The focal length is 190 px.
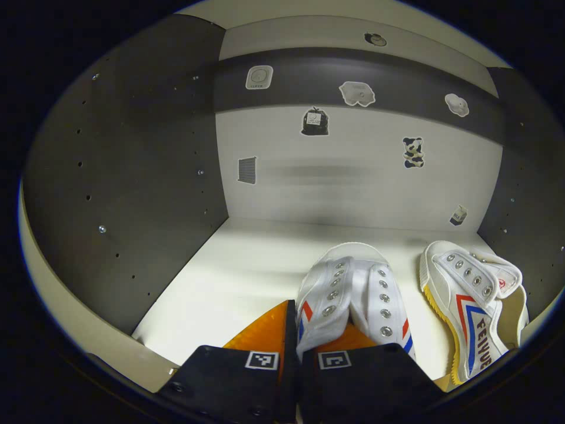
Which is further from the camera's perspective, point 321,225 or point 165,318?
point 321,225

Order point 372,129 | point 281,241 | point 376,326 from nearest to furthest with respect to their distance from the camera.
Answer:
point 376,326, point 372,129, point 281,241

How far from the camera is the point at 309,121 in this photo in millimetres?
217

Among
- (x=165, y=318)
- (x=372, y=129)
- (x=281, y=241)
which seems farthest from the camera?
(x=281, y=241)

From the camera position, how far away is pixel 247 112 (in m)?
0.226

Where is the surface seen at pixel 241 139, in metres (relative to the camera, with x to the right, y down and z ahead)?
(-0.062, -0.119, 0.250)

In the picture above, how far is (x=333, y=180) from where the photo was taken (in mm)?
251

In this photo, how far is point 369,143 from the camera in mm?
211

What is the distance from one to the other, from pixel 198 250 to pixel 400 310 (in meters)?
0.250

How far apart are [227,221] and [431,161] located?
1.127ft

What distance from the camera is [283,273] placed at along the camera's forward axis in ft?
0.666

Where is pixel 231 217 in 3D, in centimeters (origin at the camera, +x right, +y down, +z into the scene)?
(-9.3, 1.0, 33.3)

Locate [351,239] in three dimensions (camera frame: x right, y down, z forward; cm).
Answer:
(10.0, 4.5, 25.8)

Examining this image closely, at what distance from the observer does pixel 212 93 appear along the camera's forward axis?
214mm

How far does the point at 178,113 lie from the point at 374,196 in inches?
11.33

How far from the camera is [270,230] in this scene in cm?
28.9

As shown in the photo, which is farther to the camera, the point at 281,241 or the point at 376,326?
the point at 281,241

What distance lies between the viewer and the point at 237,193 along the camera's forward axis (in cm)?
30.1

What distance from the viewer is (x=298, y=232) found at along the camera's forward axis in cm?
28.3

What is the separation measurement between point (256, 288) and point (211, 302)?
0.168ft

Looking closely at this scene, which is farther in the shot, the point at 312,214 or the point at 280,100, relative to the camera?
the point at 312,214

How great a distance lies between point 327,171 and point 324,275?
0.538ft

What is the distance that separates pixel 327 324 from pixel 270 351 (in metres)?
0.038
